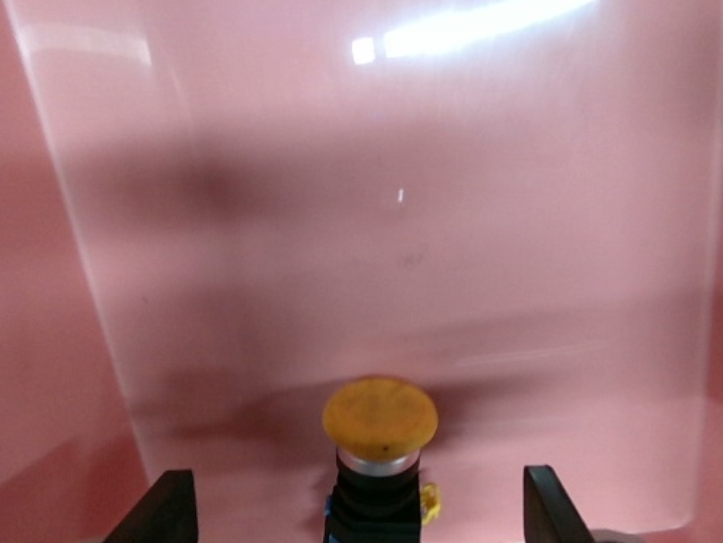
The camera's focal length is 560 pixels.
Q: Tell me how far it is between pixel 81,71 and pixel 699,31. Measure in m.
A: 0.191 metres.
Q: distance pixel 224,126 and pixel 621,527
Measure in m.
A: 0.219 metres.
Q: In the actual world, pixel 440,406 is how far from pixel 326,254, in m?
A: 0.072 metres.
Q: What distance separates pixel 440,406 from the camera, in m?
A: 0.210 metres.
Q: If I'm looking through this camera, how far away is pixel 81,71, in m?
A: 0.179 metres.
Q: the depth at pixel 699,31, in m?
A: 0.164 metres.
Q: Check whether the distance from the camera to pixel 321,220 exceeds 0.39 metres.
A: Nope.
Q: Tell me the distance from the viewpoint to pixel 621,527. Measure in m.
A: 0.223 metres.
